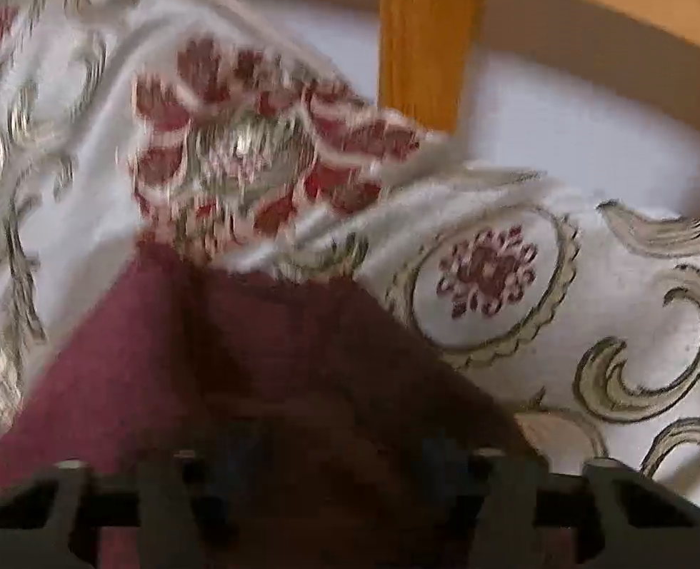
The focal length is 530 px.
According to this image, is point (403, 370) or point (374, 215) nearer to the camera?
point (403, 370)

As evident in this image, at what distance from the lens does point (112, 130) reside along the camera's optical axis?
25.9 cm

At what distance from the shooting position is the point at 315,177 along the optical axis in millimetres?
239

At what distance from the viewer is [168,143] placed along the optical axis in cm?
26.1

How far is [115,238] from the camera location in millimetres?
253

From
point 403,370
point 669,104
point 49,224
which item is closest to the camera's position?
point 403,370

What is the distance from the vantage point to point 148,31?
26.2cm

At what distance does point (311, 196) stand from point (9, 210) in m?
0.17

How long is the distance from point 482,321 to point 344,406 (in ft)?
0.28

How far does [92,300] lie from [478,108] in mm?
220

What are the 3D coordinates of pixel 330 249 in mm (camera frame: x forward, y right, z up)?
(223, -8, 15)

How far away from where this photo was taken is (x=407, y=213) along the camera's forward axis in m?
0.23

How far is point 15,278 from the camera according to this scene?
0.24 meters

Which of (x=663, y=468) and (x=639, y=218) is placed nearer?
(x=663, y=468)

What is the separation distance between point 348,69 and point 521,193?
12.7 centimetres

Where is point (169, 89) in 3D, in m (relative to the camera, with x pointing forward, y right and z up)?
(0.262, -0.097, 0.106)

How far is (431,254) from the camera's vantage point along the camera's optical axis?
0.22 m

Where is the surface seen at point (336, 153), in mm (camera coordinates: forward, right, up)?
(241, -6, 61)

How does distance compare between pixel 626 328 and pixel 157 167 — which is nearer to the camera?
pixel 626 328

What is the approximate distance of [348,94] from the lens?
0.842 feet

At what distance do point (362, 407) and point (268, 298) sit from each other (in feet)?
0.15

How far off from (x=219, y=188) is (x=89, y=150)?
3.19 inches

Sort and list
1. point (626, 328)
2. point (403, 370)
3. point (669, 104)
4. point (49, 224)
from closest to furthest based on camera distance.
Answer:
point (403, 370) < point (626, 328) < point (669, 104) < point (49, 224)
